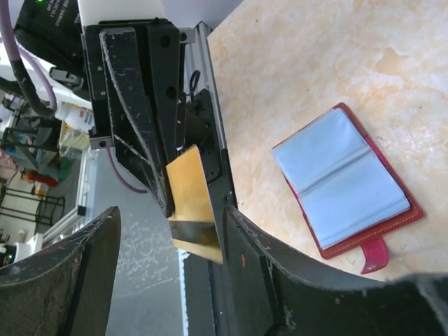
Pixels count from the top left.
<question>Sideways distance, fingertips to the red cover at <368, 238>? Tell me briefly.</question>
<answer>Looks like 190 millimetres to the right.</answer>
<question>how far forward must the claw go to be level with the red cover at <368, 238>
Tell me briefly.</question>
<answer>59 millimetres along the approach axis.</answer>
